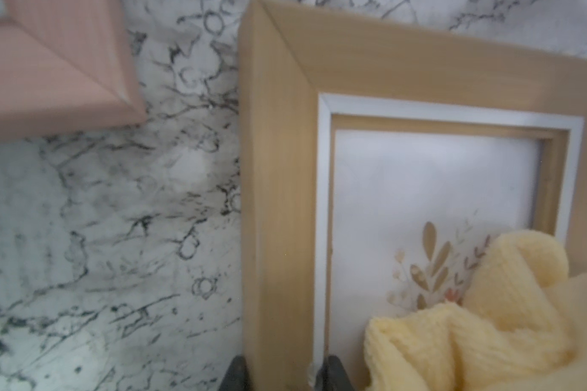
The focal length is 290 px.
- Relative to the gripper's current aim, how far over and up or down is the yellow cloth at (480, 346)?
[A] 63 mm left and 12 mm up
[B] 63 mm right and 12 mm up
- B
